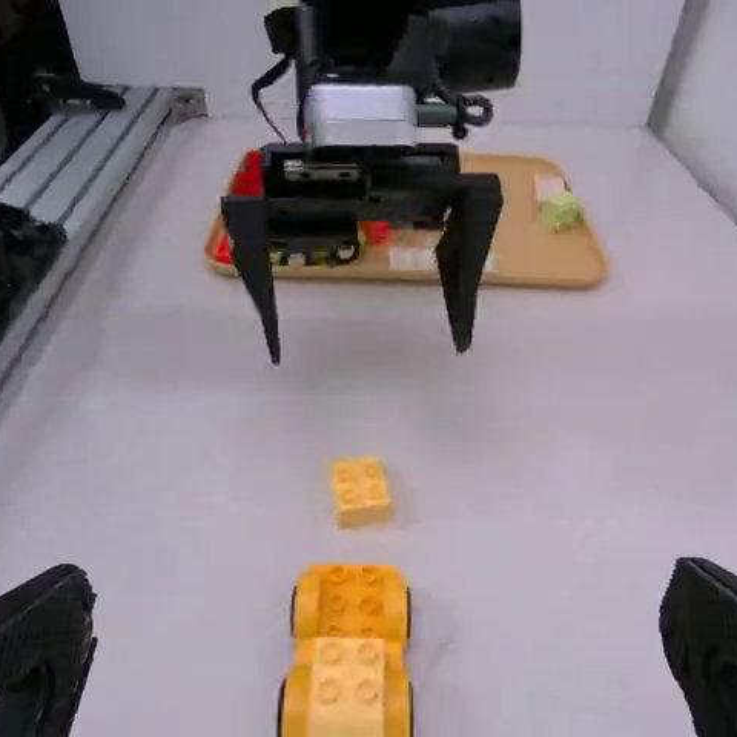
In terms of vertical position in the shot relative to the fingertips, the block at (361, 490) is further up.
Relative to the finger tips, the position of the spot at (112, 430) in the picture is higher.
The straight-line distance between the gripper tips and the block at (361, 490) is 10.4 inches.
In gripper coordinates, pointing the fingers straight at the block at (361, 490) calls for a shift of 0.4 inches to the left and 5.7 inches down.
